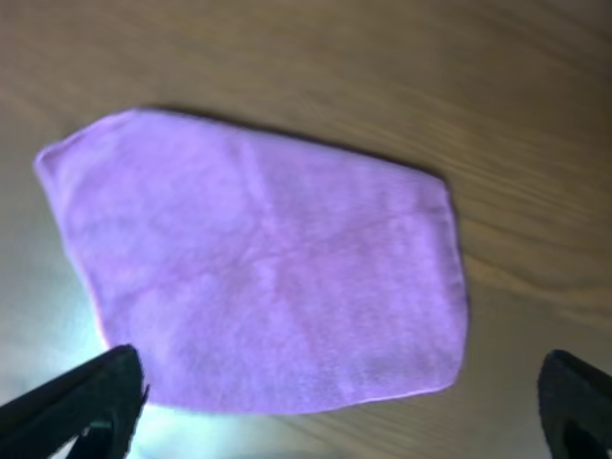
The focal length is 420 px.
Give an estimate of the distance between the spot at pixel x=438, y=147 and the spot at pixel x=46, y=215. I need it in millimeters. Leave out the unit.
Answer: 324
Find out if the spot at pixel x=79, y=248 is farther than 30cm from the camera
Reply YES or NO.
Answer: YES
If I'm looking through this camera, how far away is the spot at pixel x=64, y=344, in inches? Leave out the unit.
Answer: 14.4
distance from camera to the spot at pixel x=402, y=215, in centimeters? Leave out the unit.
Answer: 33.9
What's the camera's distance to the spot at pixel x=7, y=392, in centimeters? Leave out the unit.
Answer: 37.4
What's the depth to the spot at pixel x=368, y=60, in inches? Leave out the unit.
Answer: 13.0
